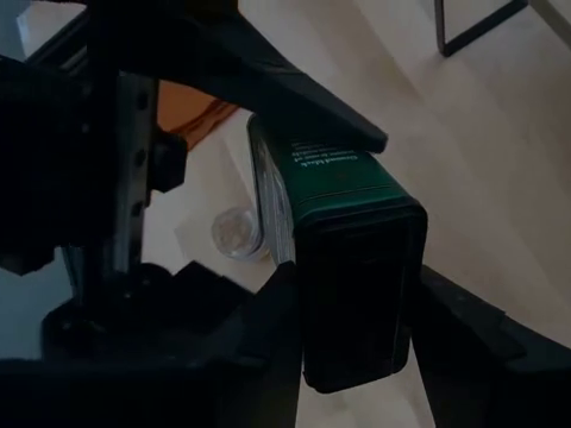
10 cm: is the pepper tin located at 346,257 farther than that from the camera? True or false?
false
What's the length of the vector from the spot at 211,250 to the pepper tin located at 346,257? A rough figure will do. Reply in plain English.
From the spot at 211,250 to the pepper tin located at 346,257 it is 29 cm.
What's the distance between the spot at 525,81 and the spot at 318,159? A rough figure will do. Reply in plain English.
Between the spot at 525,81 and the spot at 318,159, the distance is 26 cm.
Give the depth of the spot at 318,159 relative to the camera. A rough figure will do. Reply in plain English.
The camera is separated from the spot at 318,159 by 10 cm.
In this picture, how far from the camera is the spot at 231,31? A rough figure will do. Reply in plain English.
From the lens, the spot at 231,31 is about 11 cm away.
